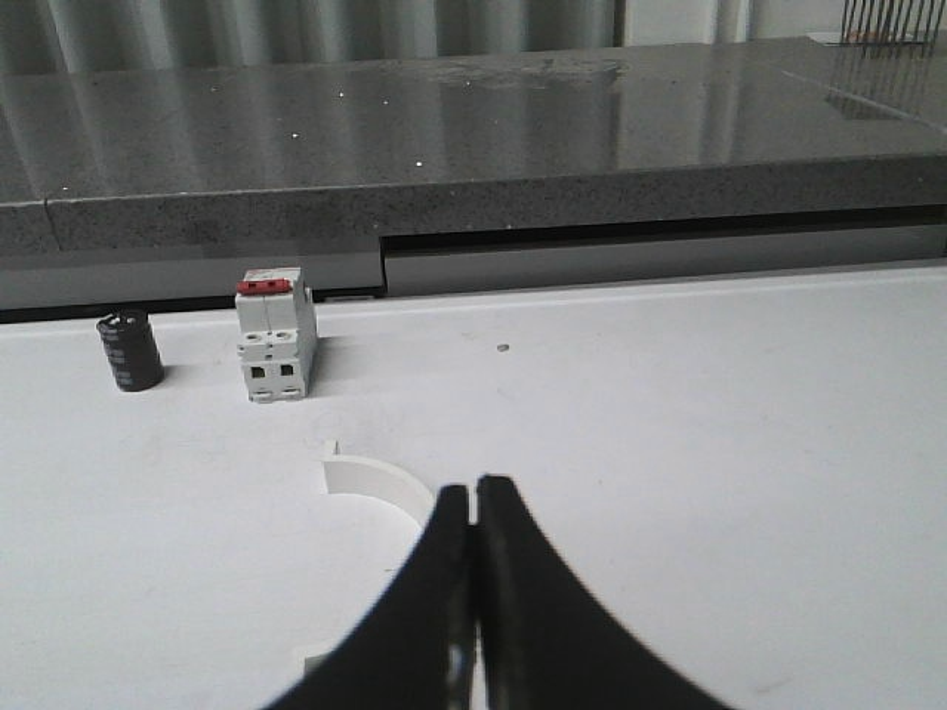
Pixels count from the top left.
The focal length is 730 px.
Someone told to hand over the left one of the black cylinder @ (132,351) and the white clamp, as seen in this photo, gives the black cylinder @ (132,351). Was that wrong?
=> no
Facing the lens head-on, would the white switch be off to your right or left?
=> right
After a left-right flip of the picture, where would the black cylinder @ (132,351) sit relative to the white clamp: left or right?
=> right
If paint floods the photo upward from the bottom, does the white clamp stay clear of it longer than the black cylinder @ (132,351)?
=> no
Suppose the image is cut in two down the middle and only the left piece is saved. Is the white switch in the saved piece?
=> yes
